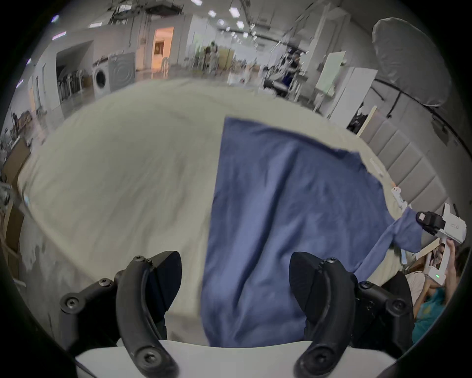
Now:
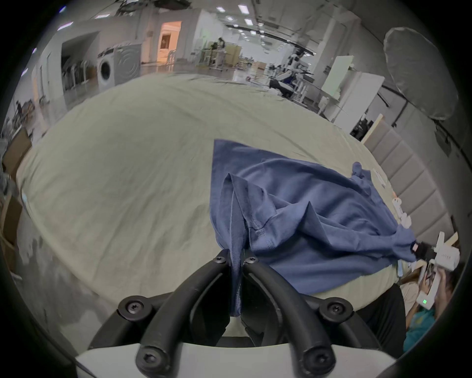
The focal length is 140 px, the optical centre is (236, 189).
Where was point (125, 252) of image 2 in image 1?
[117, 239]
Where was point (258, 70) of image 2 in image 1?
[253, 72]
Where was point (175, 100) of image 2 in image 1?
[168, 103]
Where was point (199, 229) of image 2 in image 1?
[186, 216]
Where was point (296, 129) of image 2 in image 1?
[288, 123]
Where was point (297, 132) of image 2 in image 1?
[288, 127]
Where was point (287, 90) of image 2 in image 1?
[282, 89]
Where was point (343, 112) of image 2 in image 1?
[338, 107]
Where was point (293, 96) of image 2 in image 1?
[288, 96]
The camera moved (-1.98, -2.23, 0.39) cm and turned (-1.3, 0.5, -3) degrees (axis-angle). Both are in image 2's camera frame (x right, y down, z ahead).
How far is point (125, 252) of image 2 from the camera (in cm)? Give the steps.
In image 1: (117, 239)
Lens distortion: too large to triangulate
Depth ≈ 12.0 cm
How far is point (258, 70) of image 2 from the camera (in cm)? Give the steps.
In image 1: (253, 72)
Lens distortion: too large to triangulate
Depth ≈ 480.9 cm
